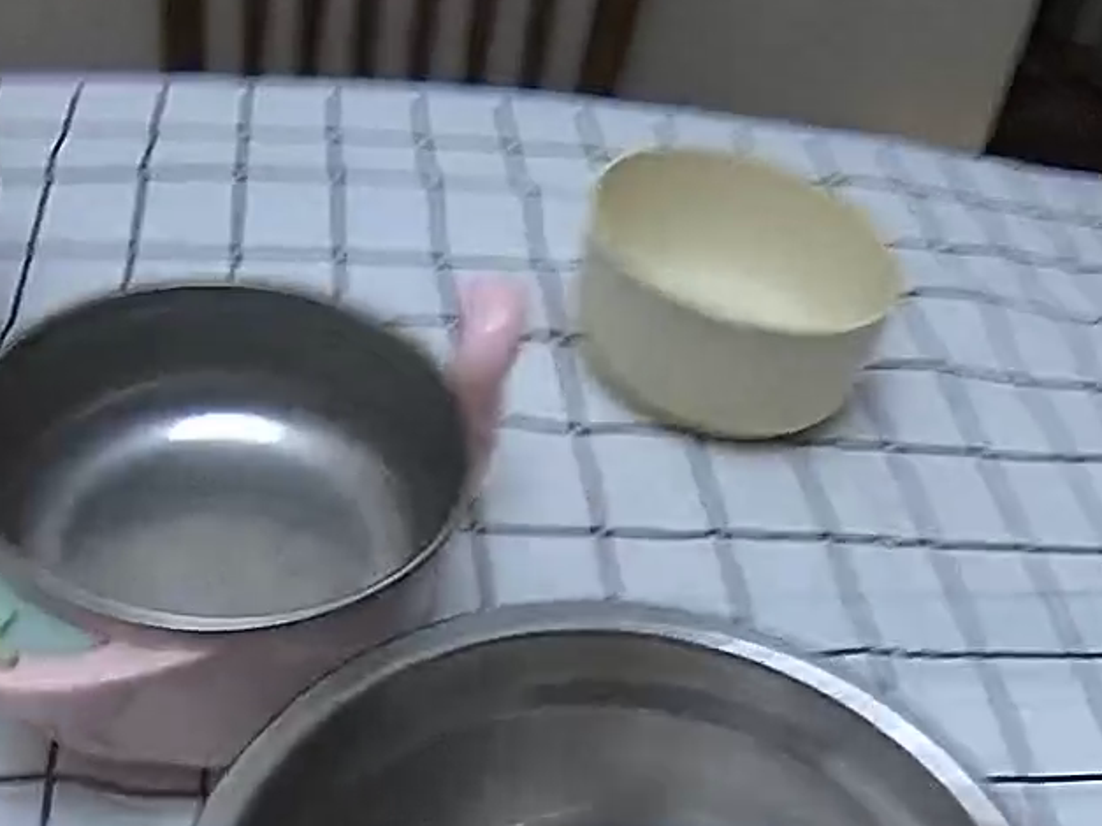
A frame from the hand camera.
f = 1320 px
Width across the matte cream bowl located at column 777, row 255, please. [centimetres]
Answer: Just about 9.7 centimetres.
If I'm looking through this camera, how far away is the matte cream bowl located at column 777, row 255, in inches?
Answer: It's roughly 18.4 inches from the lens.
